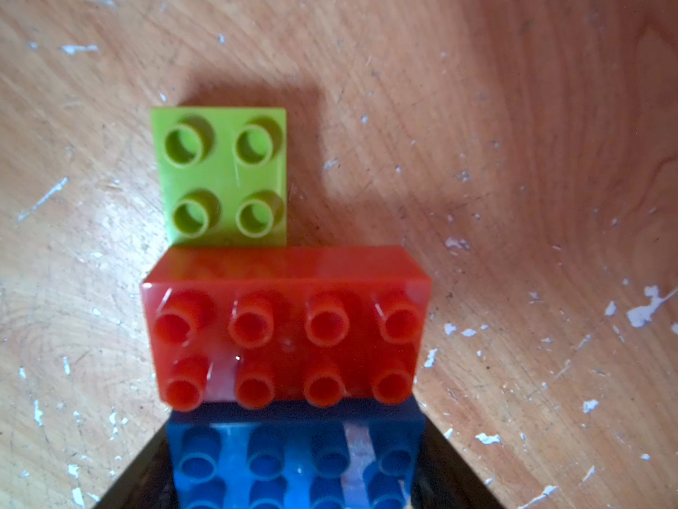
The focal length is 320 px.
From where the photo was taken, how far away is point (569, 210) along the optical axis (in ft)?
0.393

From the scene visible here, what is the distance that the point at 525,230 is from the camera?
120 mm

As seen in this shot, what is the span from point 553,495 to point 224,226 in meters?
0.205

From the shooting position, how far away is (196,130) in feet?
0.232

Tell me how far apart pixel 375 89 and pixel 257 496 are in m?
0.104

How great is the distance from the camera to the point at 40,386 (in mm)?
110

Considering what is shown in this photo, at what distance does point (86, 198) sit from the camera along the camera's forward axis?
3.54 inches

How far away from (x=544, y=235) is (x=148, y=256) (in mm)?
135

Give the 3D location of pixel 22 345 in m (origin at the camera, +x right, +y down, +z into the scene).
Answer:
(-0.114, 0.031, 0.103)

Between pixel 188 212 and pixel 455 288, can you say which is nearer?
pixel 188 212

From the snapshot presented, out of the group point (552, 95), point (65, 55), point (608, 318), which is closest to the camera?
point (65, 55)

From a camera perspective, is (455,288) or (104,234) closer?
(104,234)

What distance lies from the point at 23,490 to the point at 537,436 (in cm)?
23.1

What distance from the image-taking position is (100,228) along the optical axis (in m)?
0.094

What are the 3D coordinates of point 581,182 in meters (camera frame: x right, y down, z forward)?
(0.078, -0.022, 0.116)

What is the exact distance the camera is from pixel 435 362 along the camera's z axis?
0.444 feet

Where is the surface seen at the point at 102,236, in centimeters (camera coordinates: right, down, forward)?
(-7.6, -0.6, 9.5)

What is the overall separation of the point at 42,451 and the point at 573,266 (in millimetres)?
219

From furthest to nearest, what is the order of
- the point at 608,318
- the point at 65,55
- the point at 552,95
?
the point at 608,318
the point at 552,95
the point at 65,55

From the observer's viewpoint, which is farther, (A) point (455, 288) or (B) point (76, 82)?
(A) point (455, 288)

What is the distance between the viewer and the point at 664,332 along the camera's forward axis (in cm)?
14.7

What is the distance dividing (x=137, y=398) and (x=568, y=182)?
17.1 centimetres

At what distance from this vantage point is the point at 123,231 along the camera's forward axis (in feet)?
0.313
